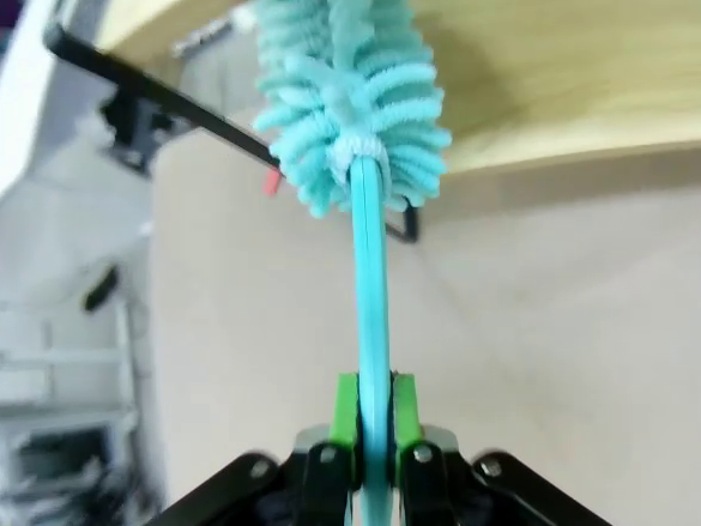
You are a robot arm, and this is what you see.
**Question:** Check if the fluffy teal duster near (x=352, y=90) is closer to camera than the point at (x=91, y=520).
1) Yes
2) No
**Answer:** 1

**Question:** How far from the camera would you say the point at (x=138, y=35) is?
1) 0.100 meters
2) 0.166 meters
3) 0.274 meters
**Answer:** 1

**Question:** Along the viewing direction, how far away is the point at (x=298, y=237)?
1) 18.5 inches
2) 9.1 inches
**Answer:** 1

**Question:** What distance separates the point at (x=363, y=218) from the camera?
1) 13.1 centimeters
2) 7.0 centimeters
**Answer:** 1

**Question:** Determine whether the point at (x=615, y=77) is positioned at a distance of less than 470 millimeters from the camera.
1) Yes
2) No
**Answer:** 1

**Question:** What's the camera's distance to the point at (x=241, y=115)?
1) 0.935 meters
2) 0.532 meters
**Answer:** 2

